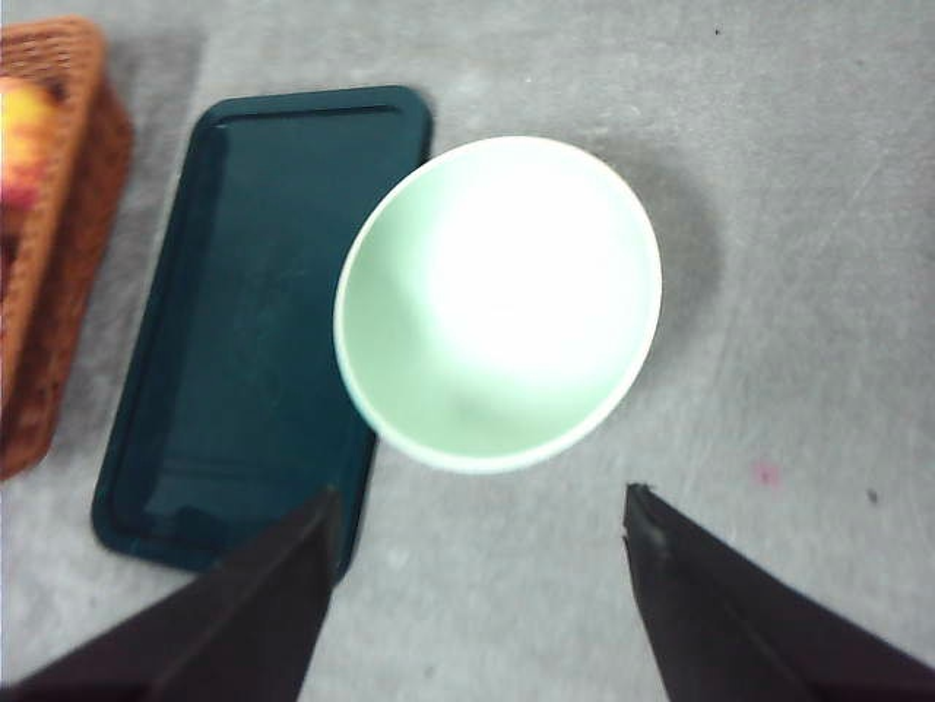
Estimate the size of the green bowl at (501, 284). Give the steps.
Real span ≈ 13.8 cm
Opposite edges: (420, 460), (575, 148)
Span in pixels = √((575 - 420)² + (460 - 148)²) = 348 px
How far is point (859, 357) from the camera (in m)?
0.26
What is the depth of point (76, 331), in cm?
40.8
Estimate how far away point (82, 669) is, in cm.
6.9
